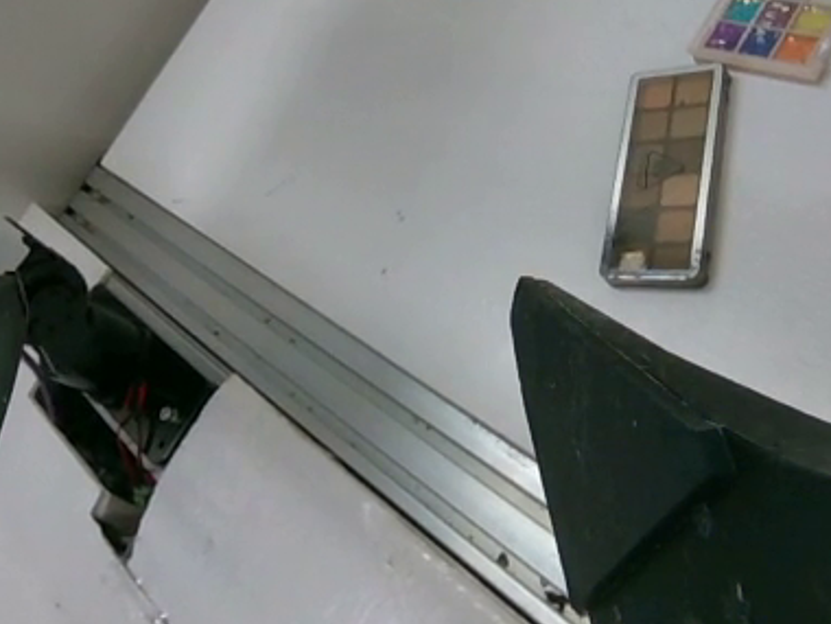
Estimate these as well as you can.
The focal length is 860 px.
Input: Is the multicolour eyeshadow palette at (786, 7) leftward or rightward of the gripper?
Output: Right!
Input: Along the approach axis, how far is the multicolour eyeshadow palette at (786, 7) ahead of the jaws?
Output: Around 29.4 centimetres forward.
